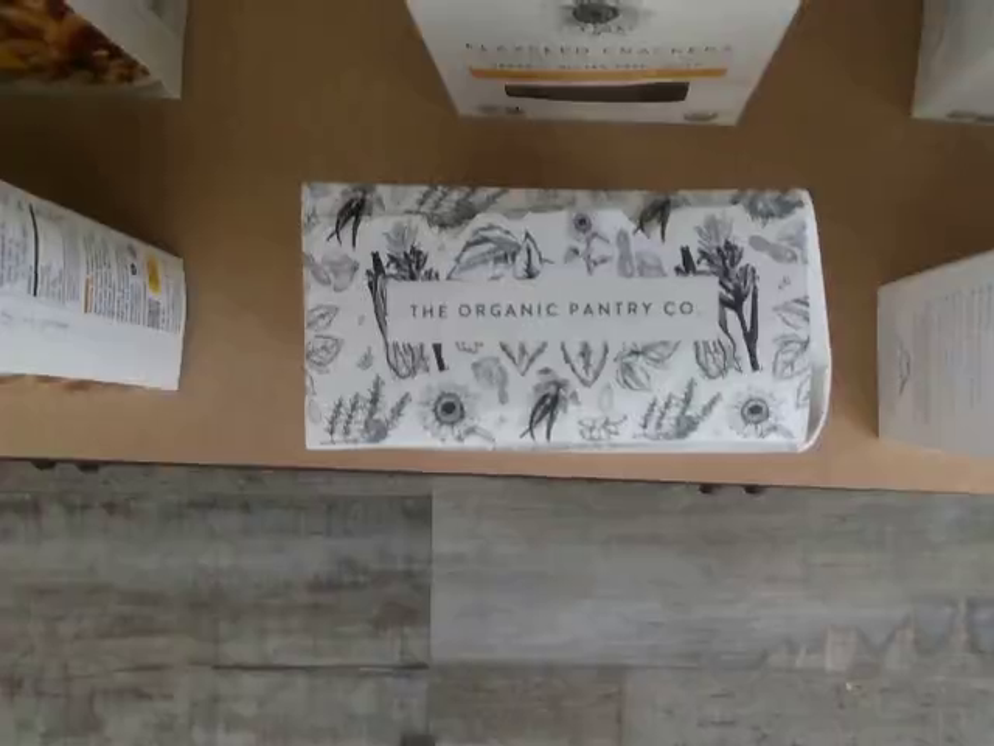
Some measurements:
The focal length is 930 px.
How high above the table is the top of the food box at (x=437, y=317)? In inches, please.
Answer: 7.6 inches
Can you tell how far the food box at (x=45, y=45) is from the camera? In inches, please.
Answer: 13.8 inches
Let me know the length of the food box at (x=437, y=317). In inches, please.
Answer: 4.7 inches
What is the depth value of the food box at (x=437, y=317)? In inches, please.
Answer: 8.5 inches
